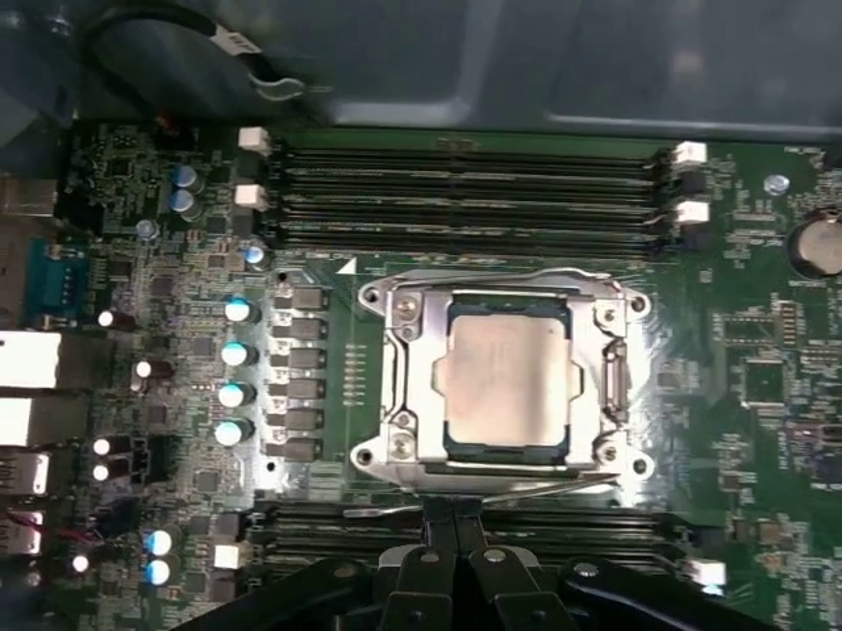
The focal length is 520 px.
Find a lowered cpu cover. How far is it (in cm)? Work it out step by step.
Pixel: (409, 380)
Endpoints: (381, 385), (630, 378)
Apparent span = sqrt((630 - 381)^2 + (385 - 378)^2) = 249 px
Actual span: about 8.4 cm
Depth = focal length * actual span / apparent span = 520 * 8.4 / 249 = 17.5 cm
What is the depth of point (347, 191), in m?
0.185
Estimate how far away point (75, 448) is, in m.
0.174
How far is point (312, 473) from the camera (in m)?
0.177
